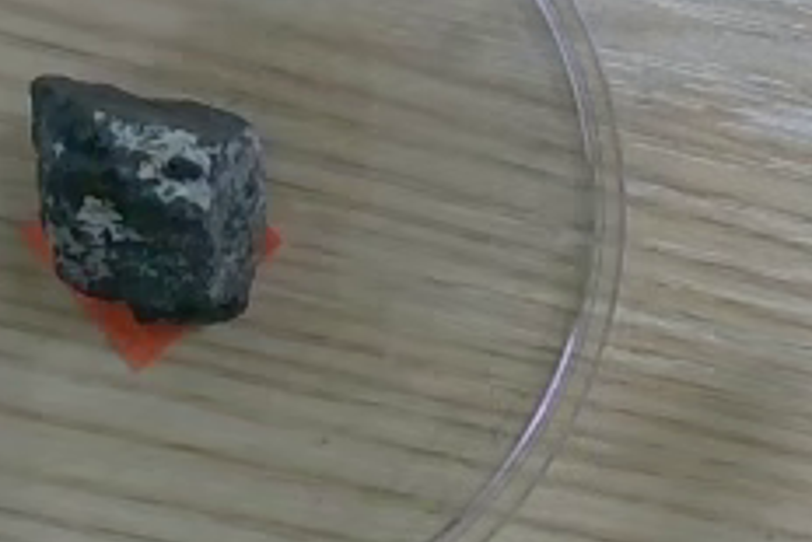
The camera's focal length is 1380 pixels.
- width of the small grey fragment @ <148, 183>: 2 cm.
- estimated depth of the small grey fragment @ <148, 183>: 12 cm.
